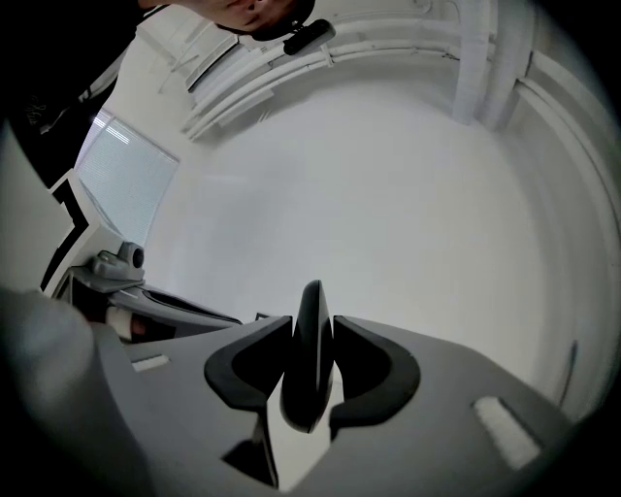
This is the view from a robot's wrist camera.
Prompt: How far off is the point at 255,214 from whoever took this picture (mm)? No need to be exact.
Response: 825mm

Prompt: Give me the direct distance from the point at 205,176 to the point at 331,125. I need it in mm. No need to be exact.
Response: 1537mm

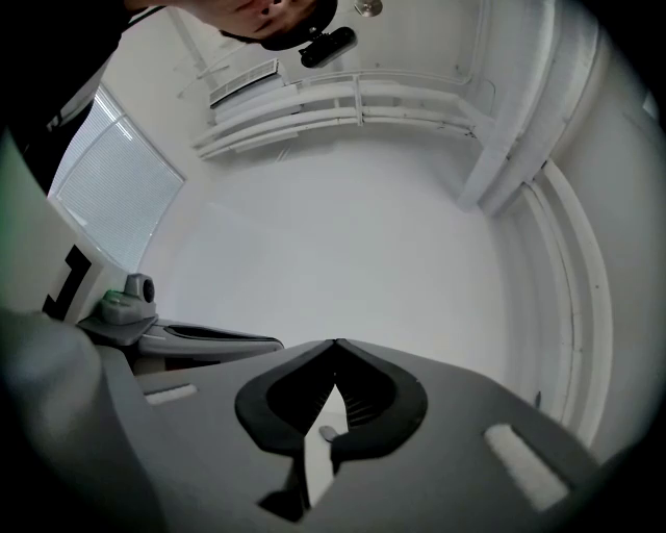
Prompt: How far off is the point at 231,283 from whoever took this picture (mm)? No need to be exact.
Response: 993mm

Prompt: Give me the direct distance from the point at 231,283 to the point at 284,231. I need it in mm. No need to be exact.
Response: 533mm

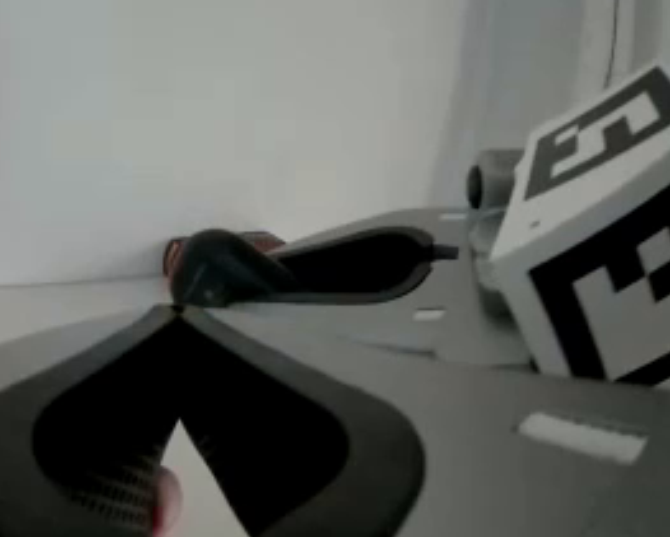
Prompt: How far off is the point at 44,258 from whoever took this picture (mm)? No need to be exact.
Response: 331mm

Prompt: Give me the direct distance from the point at 207,110 to the point at 299,299. I need it in mm. No need to be exact.
Response: 333mm

